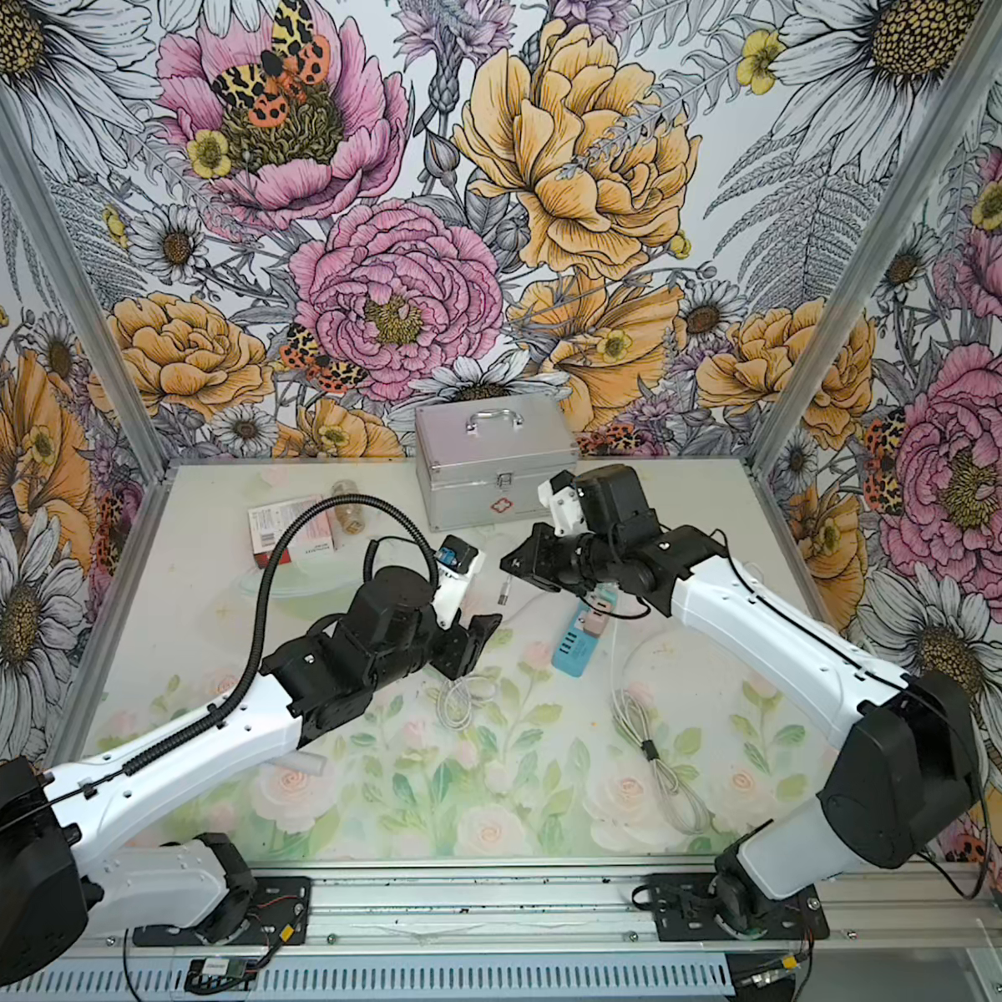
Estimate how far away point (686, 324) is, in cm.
104.5
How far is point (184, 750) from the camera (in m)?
0.473
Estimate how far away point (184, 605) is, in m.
1.038
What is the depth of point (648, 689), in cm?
94.1
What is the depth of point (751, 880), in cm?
64.4
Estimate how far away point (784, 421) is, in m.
1.178
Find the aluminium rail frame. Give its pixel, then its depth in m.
(437, 937), 0.743 m
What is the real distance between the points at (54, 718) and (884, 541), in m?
1.267
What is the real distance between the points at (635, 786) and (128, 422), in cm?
104.3
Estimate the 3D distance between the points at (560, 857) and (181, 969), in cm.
46.3
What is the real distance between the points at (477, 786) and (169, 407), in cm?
85.3
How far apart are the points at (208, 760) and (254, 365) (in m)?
0.788
